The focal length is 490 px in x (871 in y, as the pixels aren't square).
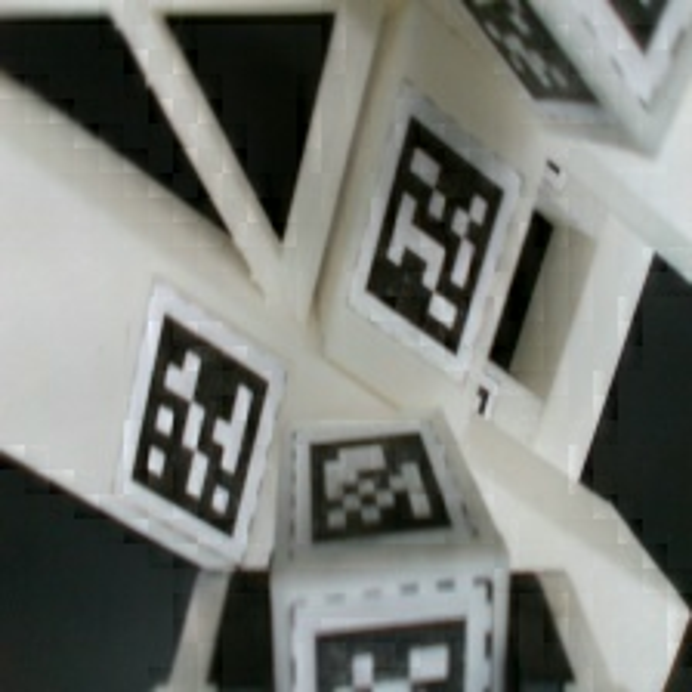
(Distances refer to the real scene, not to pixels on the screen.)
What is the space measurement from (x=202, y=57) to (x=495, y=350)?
132 millimetres

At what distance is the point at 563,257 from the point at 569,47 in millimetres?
138

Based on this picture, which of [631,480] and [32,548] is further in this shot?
[631,480]

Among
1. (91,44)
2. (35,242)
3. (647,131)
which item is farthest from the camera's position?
(91,44)

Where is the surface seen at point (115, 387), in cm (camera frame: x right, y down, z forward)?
(-4.3, 0.5, 9.0)

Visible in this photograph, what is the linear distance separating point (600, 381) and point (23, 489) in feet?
0.729

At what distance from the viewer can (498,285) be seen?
3.76 inches

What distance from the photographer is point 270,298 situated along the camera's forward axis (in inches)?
3.92

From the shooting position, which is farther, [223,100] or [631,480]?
[631,480]

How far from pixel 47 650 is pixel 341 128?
19.1 cm

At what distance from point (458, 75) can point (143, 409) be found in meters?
0.068

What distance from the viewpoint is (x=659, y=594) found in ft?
0.359

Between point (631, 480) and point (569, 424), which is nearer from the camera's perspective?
point (569, 424)

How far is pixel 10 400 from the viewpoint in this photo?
0.290 ft

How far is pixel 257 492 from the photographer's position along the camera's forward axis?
9.7cm

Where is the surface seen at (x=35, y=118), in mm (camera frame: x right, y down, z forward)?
(-61, -24, 95)

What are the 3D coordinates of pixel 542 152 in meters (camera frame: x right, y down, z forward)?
(0.036, -0.020, 0.092)

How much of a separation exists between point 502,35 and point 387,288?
32mm

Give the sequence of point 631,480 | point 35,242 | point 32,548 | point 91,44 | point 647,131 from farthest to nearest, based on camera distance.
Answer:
1. point 631,480
2. point 32,548
3. point 91,44
4. point 35,242
5. point 647,131

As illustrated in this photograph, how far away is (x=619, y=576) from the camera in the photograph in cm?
10.7

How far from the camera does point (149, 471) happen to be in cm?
9.4

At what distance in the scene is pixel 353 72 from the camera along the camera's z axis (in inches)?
3.71

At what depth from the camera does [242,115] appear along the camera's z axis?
7.06 inches
